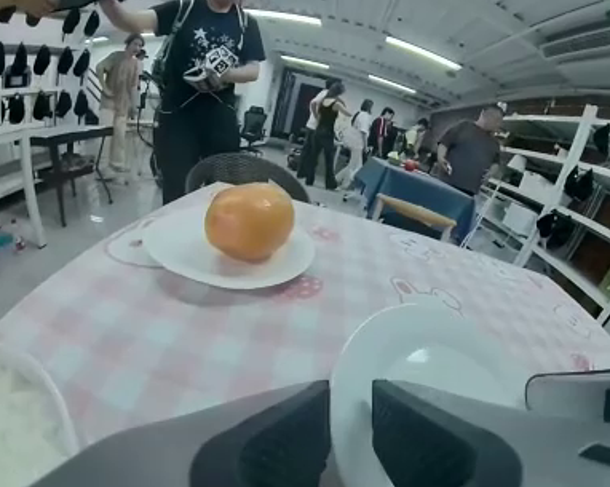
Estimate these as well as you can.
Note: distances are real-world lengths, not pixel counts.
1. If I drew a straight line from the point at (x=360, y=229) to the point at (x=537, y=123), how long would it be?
Around 3.207 metres.
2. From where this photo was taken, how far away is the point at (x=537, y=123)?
That's 1.827 metres.
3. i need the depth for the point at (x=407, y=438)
That's 0.067 metres.
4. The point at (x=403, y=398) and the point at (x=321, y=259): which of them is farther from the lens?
The point at (x=321, y=259) is the more distant one.
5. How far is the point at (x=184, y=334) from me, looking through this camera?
Estimated at 0.133 metres.
